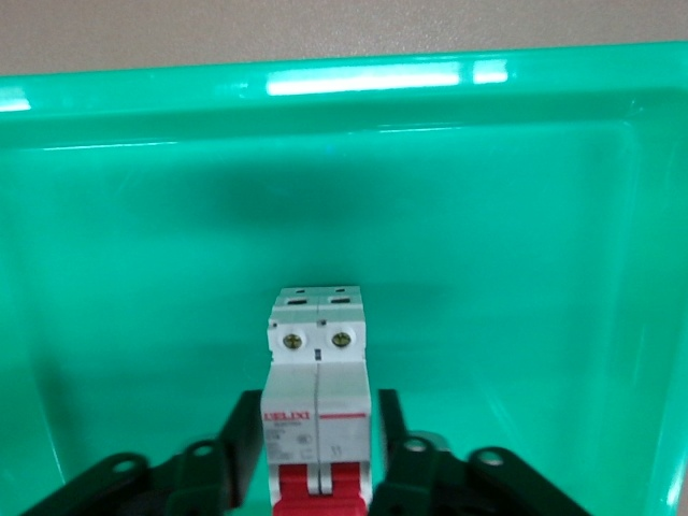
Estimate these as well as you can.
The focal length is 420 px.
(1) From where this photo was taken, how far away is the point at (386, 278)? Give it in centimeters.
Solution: 18.9 centimetres
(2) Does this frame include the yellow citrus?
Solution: no
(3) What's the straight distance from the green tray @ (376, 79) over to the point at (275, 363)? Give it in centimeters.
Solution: 10.6 centimetres
